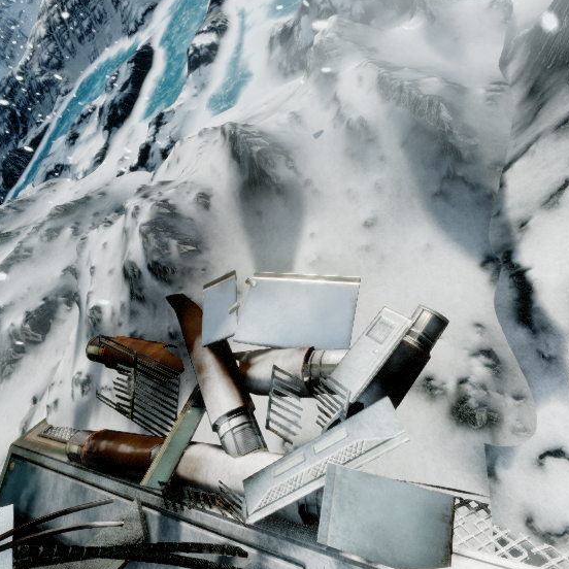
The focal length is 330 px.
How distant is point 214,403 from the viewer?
218 centimetres

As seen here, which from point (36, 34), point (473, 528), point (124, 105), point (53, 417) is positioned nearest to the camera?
point (473, 528)

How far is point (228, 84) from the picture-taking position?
6072mm

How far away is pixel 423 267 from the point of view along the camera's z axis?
2084 millimetres

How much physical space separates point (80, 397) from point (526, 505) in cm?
366

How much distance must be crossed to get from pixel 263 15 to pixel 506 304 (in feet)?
22.4

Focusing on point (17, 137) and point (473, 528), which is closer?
point (473, 528)

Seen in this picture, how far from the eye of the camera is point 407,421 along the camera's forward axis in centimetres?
179

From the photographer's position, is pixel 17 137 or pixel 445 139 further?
pixel 17 137

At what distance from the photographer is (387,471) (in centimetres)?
176

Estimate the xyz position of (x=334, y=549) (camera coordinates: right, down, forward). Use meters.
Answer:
(0.23, 1.21, 1.54)

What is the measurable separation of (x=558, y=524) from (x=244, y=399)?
5.36ft

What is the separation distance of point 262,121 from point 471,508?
364 cm

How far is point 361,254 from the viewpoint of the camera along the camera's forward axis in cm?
234

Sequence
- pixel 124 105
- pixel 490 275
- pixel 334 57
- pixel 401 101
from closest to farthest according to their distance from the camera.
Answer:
1. pixel 490 275
2. pixel 401 101
3. pixel 334 57
4. pixel 124 105

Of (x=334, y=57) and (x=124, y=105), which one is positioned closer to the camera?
(x=334, y=57)

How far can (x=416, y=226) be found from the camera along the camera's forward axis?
7.20 ft

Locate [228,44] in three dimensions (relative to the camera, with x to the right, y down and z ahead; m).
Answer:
(-1.07, -4.63, 6.25)

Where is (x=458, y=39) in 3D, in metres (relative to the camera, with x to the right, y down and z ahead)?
(1.43, -2.02, 2.62)

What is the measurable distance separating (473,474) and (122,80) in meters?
9.84

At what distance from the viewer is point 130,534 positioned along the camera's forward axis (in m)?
2.12

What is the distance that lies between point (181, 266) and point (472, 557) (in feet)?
8.83

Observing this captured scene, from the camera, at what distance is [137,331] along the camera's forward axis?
10.2 feet
